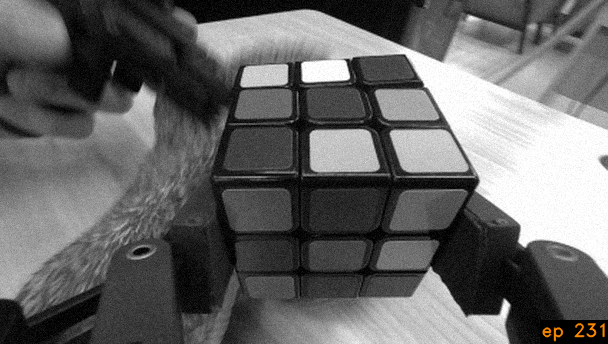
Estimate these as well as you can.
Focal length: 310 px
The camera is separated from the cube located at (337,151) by 6.9 centimetres.
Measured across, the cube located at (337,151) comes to 5.5 centimetres.
